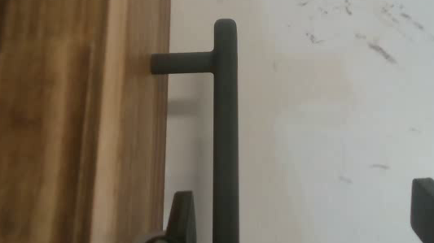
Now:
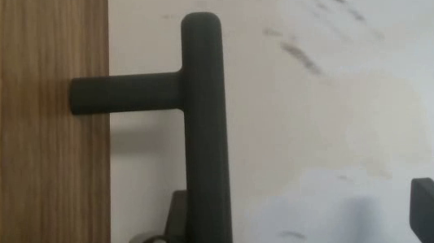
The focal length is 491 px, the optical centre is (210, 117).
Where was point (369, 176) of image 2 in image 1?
[431, 130]
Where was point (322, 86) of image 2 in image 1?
[397, 71]
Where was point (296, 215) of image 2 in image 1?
[381, 155]
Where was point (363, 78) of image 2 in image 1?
[425, 66]
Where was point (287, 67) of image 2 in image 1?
[372, 59]
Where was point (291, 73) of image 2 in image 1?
[374, 62]
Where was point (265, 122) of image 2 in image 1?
[357, 94]
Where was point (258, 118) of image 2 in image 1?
[352, 91]
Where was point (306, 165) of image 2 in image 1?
[387, 122]
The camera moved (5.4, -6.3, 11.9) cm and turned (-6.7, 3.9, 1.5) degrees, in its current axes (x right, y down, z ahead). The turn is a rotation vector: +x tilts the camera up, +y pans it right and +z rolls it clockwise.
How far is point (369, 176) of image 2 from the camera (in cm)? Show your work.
Match in image 1: (431, 130)
Lens distortion: small
With the camera's turn undone = (431, 130) rotated by (6.7, -3.9, -1.5) degrees = (392, 68)
Disparity in y = 68 - 176 = -108 px
Pixels from centre = 68 - 117 = -49 px
Depth = (focal length * move down - pixels from centre * move ahead) / disparity = (491 * (-6.3) - (-49) * 11.9) / (-108) = (-3093.3 - (-583.1)) / (-108) = -2510.2 / (-108) = 23.2 cm
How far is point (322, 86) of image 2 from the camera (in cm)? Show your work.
Match in image 1: (397, 71)
Lens distortion: small
With the camera's turn undone = (397, 71) rotated by (6.7, -3.9, -1.5) degrees = (361, 9)
Disparity in y = 9 - 86 = -77 px
Pixels from centre = 9 - 117 = -108 px
Depth = (focal length * move down - pixels from centre * move ahead) / disparity = (491 * (-6.3) - (-108) * 11.9) / (-77) = (-3093.3 - (-1285.2)) / (-77) = -1808.1 / (-77) = 23.5 cm
